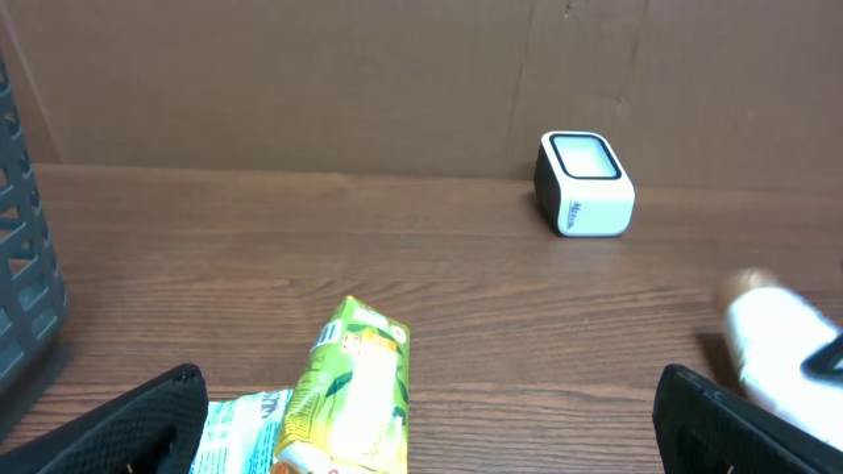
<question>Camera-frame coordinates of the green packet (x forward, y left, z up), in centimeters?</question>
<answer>22.2, 4.1, -10.2</answer>
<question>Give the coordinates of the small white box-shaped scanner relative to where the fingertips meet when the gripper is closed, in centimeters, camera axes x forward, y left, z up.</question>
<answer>38.8, -18.0, 10.0</answer>
